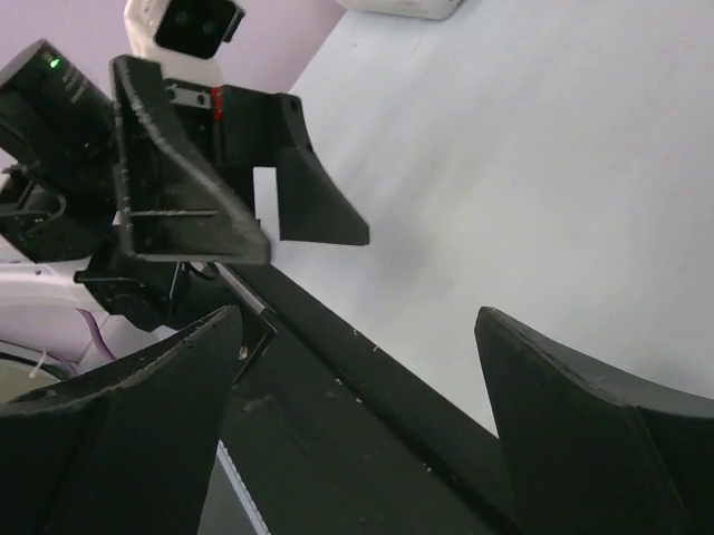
- What's the z-distance of the spot at column 2, row 312 from the camera, in cm? No need to be exact. Answer in JSON.
- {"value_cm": 65}
- What's the z-distance of the spot at column 658, row 365 from the camera, in cm? No need to be exact. Answer in JSON.
- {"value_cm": 23}
- What's the z-distance of the spot at column 572, row 148 from the camera, in cm? No need to be exact. Answer in JSON.
- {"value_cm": 32}
- What's the z-distance of the spot at column 600, row 292 from the camera, in cm? No need to be exact. Answer in JSON.
- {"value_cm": 26}
- What's the z-distance of the spot at column 398, row 262 from the camera, in cm? No need to be exact. Answer in JSON.
- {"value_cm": 38}
